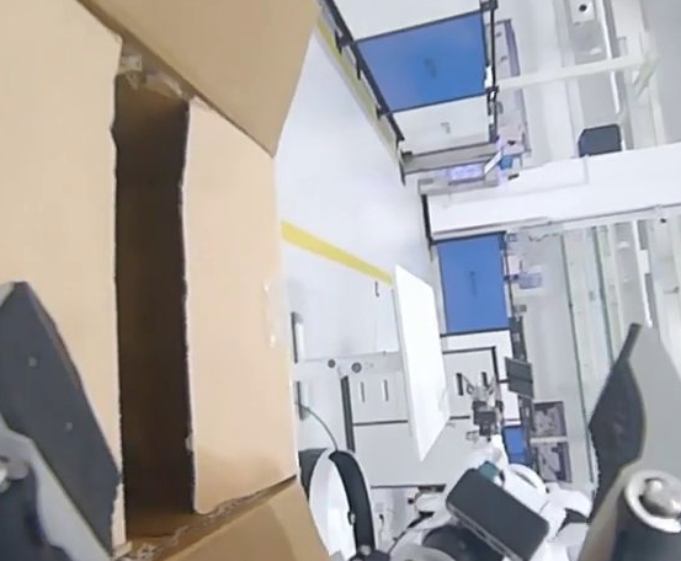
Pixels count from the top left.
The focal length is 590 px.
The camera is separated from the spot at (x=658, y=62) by 7611 millimeters.
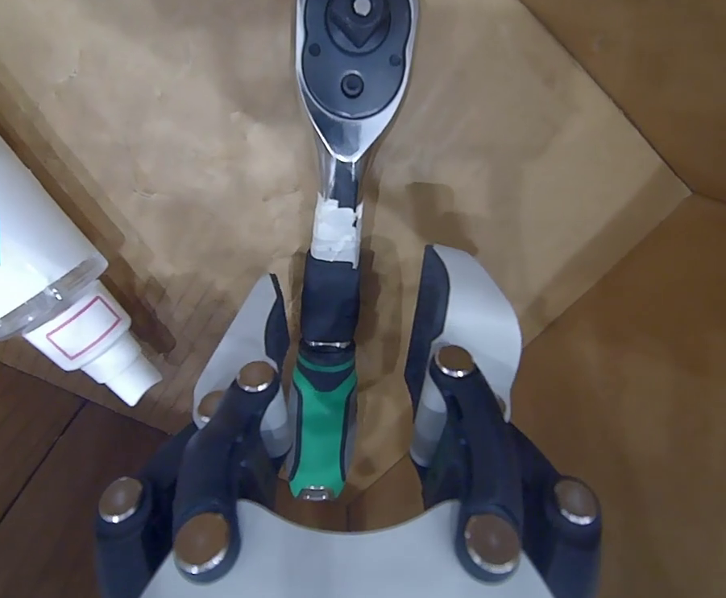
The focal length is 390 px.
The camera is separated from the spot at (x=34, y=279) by 104 millimeters.
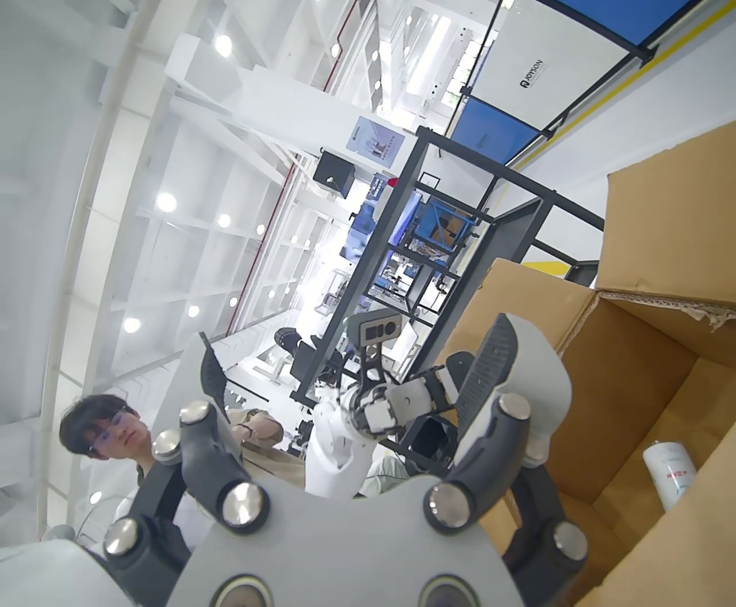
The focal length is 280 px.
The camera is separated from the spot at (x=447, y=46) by 4113 millimeters.
